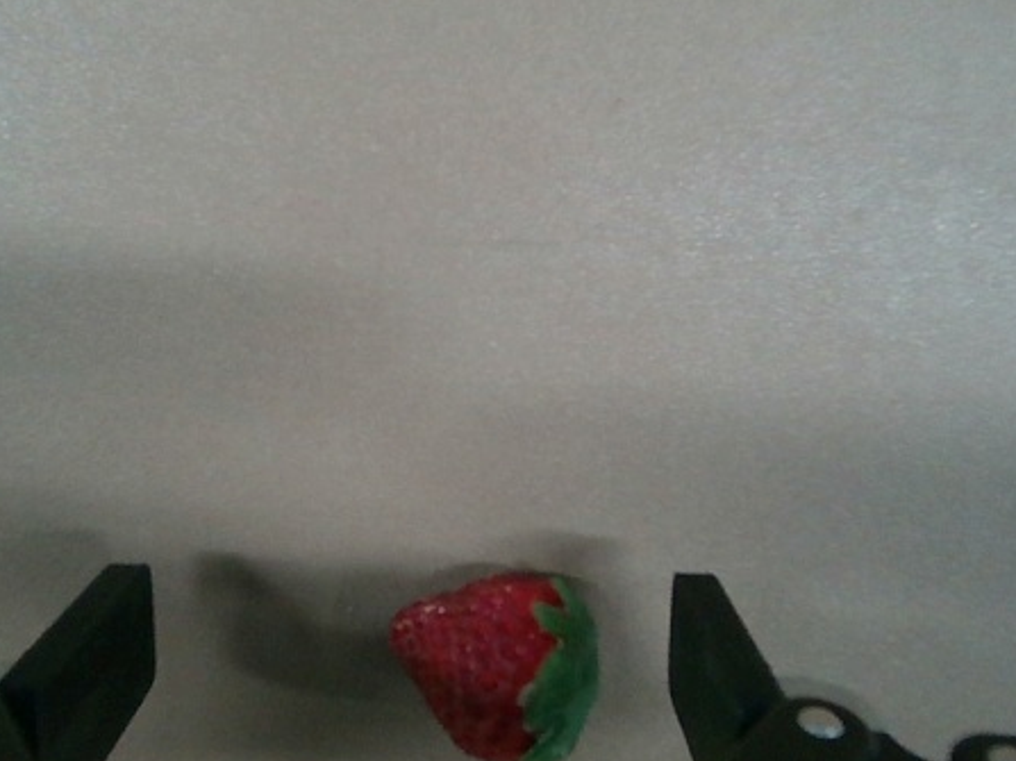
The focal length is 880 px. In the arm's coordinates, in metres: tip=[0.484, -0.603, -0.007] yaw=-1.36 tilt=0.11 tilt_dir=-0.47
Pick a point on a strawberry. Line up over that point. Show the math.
Strawberry: at (498, 653)
Where the gripper would land: (413, 622)
Error right in the picture ≈ 0.014 m
Error up in the picture ≈ 0.001 m
Picture right, in the arm's axes = (cos(yaw), sin(yaw)) = (cos(-1.36), sin(-1.36)) = (0.209, -0.978)
Picture up, in the arm's axes = (-sin(yaw), cos(yaw)) = (0.978, 0.209)
Move = error right * picture right + error up * picture up = 0.014 * (0.209, -0.978) + 0.001 * (0.978, 0.209) = (0.004, -0.013) m
New position = tip + move = (0.484, -0.603) + (0.004, -0.013) = (0.488, -0.616) m
Length of the move = sqrt(0.004^2 + (-0.013)^2) = 0.014 m
Lined up to begin with (within 0.02 m)? 0.014 < 0.02, so yes
